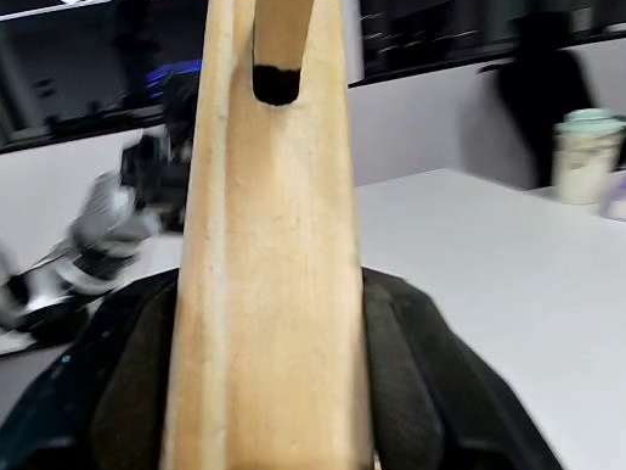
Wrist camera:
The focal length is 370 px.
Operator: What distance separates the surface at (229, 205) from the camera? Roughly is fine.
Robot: I'd say 8 cm.
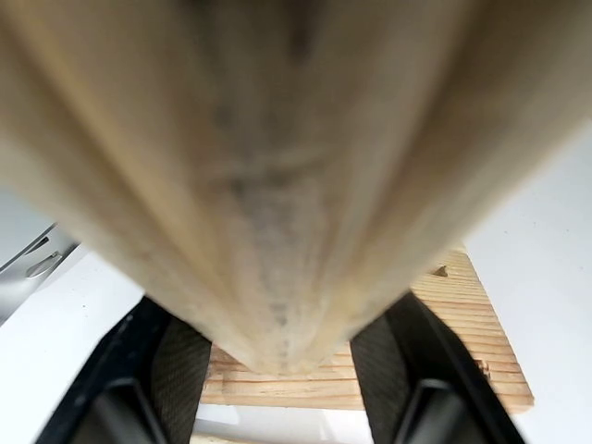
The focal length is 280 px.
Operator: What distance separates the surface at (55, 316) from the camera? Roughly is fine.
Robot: I'd say 18 cm.
